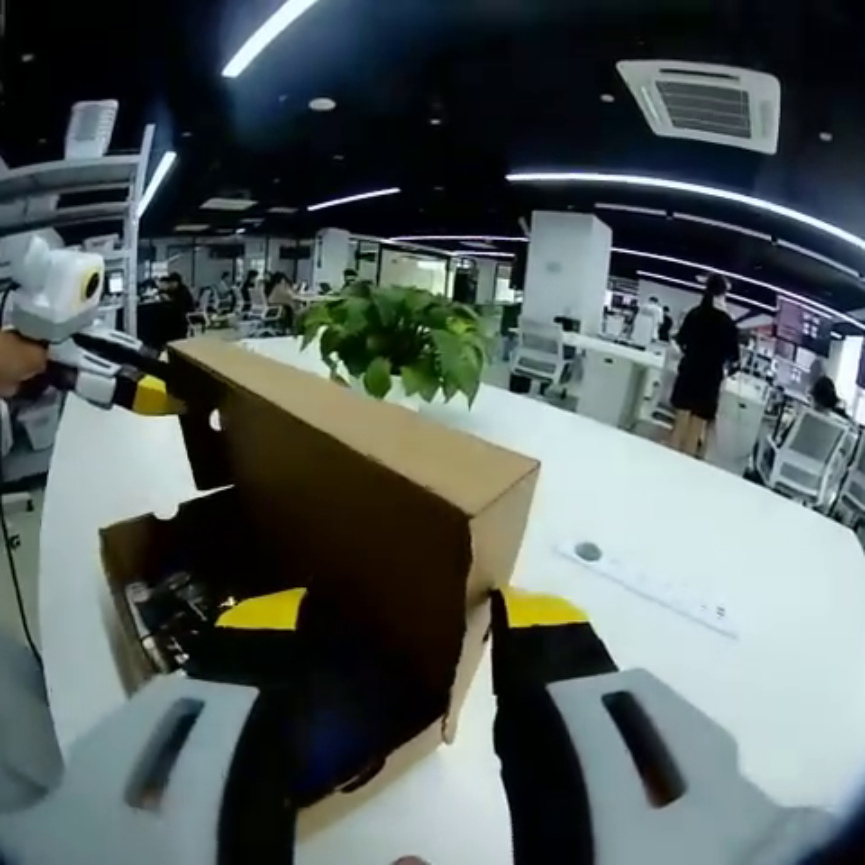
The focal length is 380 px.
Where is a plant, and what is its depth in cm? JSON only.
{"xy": [422, 337], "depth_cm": 64.2}
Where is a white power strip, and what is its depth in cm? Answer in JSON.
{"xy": [658, 590], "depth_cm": 35.4}
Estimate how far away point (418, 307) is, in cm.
63.0
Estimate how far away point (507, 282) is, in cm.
549.2
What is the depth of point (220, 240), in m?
5.522
